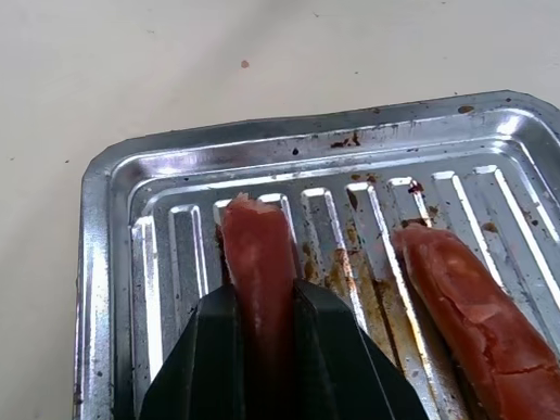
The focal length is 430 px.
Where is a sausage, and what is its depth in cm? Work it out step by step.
Pixel: (508, 364)
Edge pixels: (473, 388), (549, 346)
Apparent size = sqrt((549 - 473)^2 + (388 - 346)^2) = 87 px
True size: about 1.7 cm
Distance from the camera = focal length * true size / apparent size = 430 * 1.7 / 87 = 8.4 cm
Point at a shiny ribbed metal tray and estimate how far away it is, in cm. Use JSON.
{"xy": [494, 167], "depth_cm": 12.6}
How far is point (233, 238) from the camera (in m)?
0.099
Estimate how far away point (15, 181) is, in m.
0.131
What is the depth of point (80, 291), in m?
0.104
